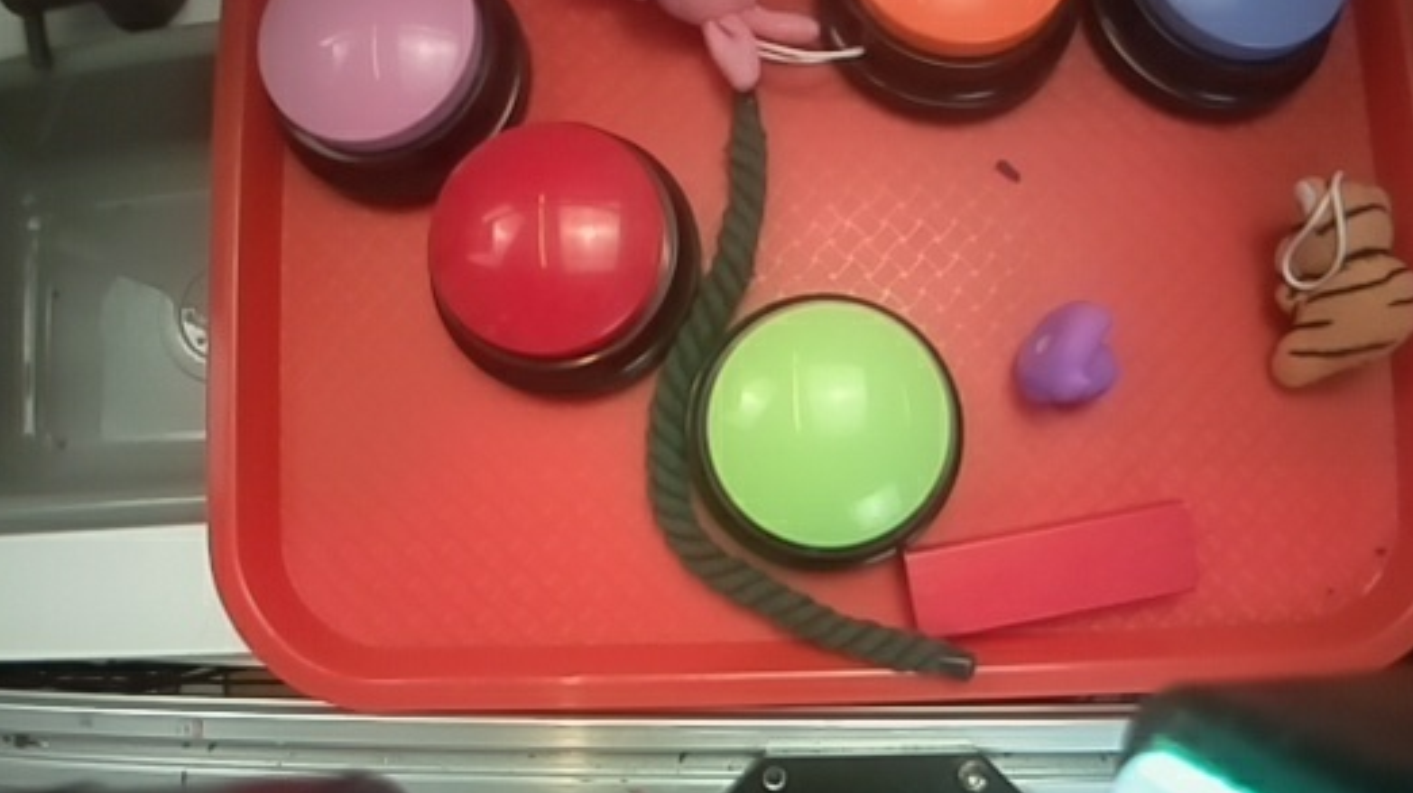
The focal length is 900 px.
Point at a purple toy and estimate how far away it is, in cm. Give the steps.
Location: (1062, 364)
Opposite edges: (1066, 307), (1066, 404)
Size in the image = 404 - 307 = 97 px
Real size ≈ 3.0 cm
Depth = focal length · real size / size in the image = 900 · 3.0 / 97 = 27.8 cm
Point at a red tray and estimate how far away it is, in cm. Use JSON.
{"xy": [437, 539], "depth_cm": 29.0}
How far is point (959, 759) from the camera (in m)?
0.274
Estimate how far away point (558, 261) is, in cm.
26.1
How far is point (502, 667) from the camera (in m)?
0.280
